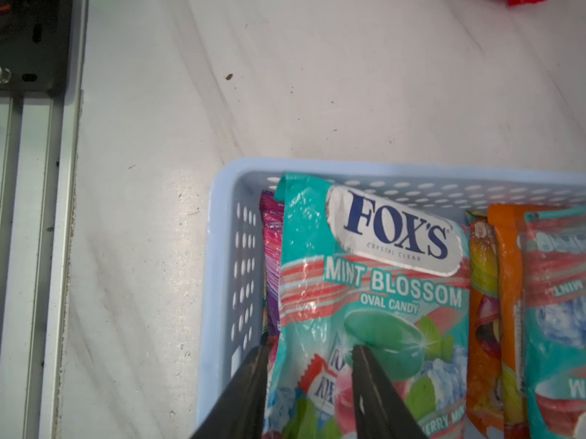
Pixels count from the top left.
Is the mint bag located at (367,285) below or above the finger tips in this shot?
above
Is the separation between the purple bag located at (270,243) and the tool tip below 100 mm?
yes
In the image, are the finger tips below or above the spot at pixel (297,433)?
above
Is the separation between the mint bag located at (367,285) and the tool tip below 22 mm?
no
